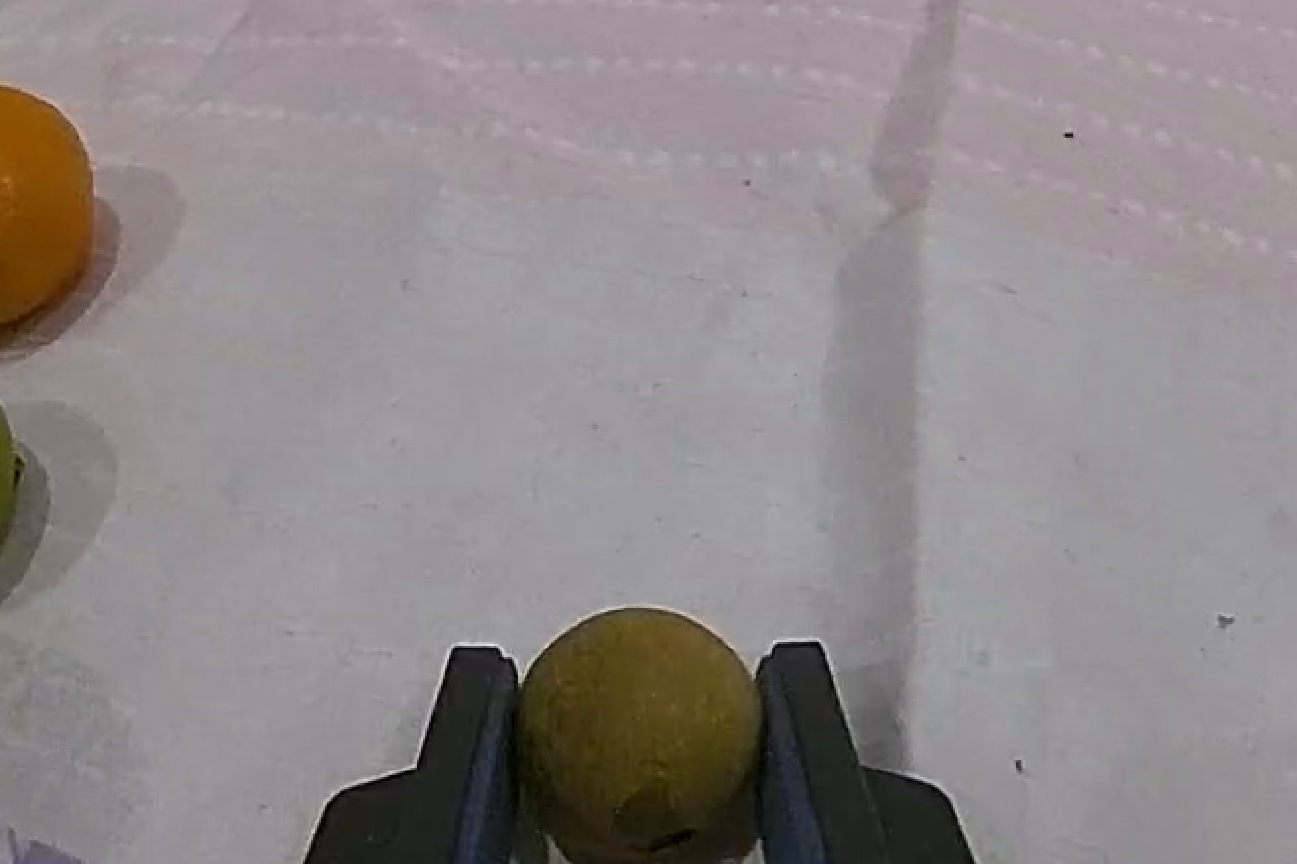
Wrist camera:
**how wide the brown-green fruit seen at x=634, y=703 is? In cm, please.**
That'd be about 2.2 cm.

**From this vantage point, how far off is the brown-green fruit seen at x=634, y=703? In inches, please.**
About 4.2 in.

